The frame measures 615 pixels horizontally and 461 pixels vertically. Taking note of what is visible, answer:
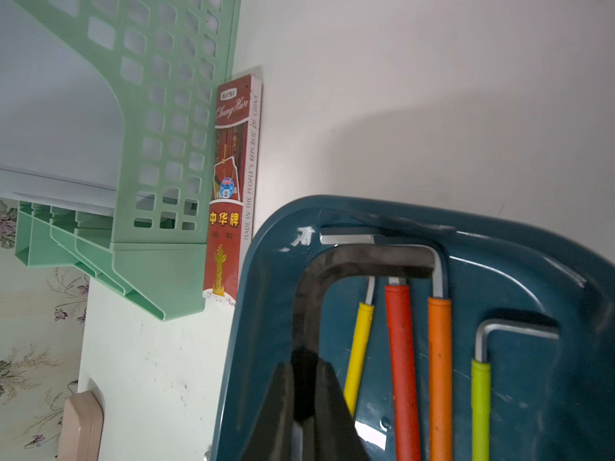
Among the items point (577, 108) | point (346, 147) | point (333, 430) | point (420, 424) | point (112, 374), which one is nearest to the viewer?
point (333, 430)

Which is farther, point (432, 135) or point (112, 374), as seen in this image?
point (112, 374)

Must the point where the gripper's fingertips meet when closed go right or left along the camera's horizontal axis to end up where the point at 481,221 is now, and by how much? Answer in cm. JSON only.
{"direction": "right", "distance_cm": 6.4}

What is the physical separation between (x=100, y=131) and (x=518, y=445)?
1.144 feet

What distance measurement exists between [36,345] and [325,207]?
0.60m

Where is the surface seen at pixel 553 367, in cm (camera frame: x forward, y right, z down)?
(12.6, 11.4, 5.9)

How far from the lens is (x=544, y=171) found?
0.13 meters

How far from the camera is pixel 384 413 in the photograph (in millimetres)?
166

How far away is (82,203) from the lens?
0.23 metres

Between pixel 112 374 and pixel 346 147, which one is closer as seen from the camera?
pixel 346 147

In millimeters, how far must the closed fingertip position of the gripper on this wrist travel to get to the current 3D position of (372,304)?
90

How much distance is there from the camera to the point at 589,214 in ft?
0.41

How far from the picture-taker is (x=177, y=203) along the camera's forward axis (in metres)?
0.23

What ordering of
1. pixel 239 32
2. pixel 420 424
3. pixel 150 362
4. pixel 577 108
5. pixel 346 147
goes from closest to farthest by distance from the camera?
pixel 577 108 → pixel 420 424 → pixel 346 147 → pixel 239 32 → pixel 150 362

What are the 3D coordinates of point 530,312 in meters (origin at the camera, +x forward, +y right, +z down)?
(0.131, 0.108, 0.037)

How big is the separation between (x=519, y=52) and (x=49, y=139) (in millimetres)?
328

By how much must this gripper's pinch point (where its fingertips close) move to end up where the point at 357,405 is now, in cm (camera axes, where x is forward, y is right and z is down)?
(8.0, 3.7, 5.9)

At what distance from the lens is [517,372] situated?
0.13 m

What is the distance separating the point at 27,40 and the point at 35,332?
46.4cm

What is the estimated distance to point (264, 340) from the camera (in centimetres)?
17.2

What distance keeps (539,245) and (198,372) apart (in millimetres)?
295

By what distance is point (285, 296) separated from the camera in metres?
0.18

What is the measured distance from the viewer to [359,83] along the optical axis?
186 millimetres

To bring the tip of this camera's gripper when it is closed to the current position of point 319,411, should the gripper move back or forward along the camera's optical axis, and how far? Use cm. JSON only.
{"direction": "back", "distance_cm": 2.3}

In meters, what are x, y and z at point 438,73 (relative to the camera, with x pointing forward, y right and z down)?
(0.160, 0.079, -0.089)

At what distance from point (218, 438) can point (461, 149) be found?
0.710 feet
